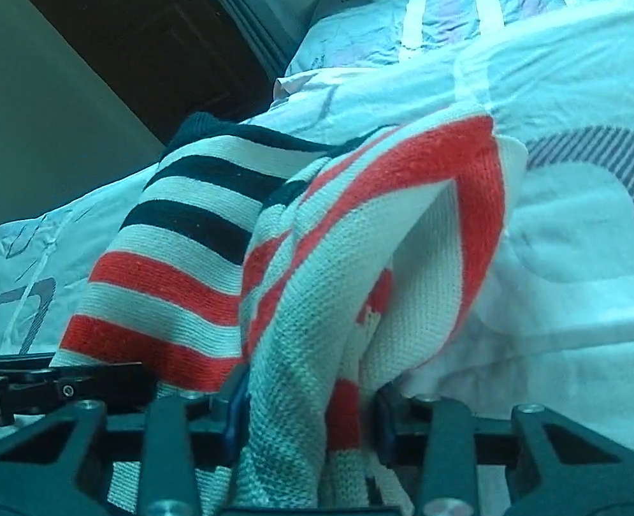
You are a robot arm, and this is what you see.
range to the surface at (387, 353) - 0.127 metres
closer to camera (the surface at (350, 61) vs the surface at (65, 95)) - the surface at (350, 61)
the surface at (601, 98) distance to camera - 0.233 metres
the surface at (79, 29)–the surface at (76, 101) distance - 0.378 metres
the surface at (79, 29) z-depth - 1.973 metres
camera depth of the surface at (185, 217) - 0.212 metres
